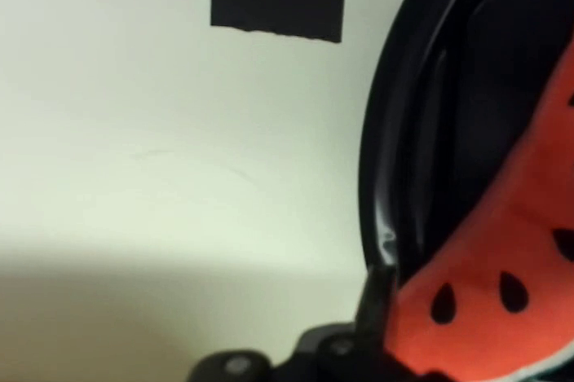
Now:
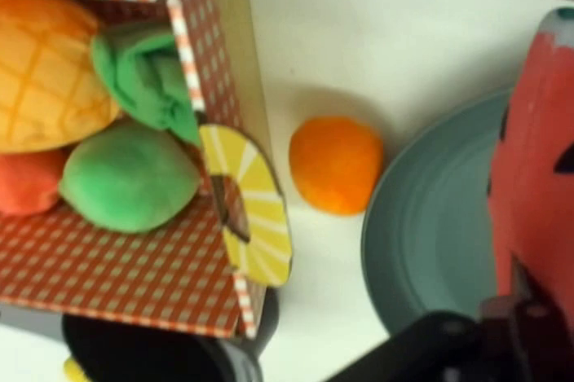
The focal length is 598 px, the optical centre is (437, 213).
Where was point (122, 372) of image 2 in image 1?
out of view
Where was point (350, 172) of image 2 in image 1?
out of view
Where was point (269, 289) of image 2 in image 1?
out of view
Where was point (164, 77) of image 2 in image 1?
out of view
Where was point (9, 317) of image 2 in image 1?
out of view
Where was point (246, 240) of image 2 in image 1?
out of view
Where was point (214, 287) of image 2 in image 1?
out of view
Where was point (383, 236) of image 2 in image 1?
out of view
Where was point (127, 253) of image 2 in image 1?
out of view
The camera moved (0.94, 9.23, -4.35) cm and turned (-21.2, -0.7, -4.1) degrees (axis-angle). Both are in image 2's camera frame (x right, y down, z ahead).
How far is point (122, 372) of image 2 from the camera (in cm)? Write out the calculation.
Same point in image 1: out of view, so can't triangulate
Estimated depth ~ 40.2 cm
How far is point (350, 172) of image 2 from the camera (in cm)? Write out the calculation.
Same point in image 1: out of view, so can't triangulate
Estimated depth ~ 30.9 cm
